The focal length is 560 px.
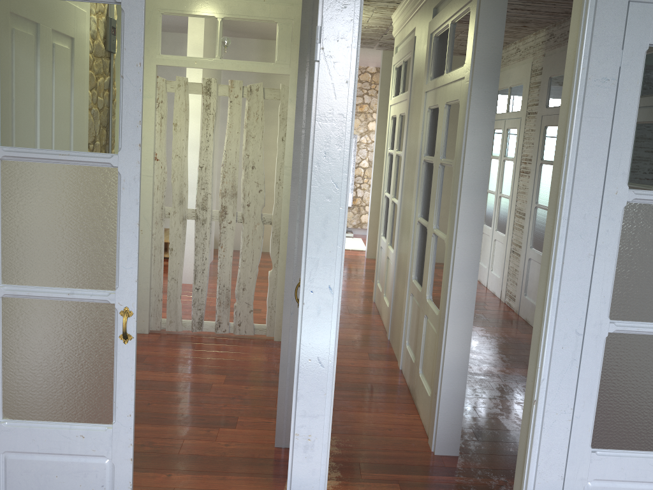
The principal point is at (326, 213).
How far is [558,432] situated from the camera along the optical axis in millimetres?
1868

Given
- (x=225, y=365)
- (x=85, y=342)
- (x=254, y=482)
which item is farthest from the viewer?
(x=225, y=365)

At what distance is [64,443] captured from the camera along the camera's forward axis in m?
1.83

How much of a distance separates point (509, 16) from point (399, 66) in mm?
1145

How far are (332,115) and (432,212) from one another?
203cm

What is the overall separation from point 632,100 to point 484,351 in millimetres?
3474

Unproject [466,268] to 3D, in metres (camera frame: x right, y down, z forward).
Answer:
(0.75, 0.29, 3.02)

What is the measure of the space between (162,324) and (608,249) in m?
3.81

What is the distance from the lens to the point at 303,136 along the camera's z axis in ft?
9.51

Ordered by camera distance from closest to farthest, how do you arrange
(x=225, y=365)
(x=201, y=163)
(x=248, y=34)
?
(x=225, y=365) → (x=201, y=163) → (x=248, y=34)

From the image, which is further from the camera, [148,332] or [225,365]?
[148,332]

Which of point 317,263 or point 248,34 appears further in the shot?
point 248,34

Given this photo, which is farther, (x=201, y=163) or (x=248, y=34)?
(x=248, y=34)

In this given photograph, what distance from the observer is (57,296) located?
177cm

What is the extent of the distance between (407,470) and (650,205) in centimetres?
192

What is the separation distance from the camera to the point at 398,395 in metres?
3.88

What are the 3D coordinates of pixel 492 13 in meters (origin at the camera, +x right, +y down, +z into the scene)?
(0.84, -1.01, 2.85)

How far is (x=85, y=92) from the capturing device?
67.0 inches

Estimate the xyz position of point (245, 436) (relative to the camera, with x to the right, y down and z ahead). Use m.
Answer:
(-0.46, 1.27, 3.22)

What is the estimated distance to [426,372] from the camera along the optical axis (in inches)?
139

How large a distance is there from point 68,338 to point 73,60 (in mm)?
865

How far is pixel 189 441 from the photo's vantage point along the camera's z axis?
10.2 feet

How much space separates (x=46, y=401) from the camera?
1.83 meters
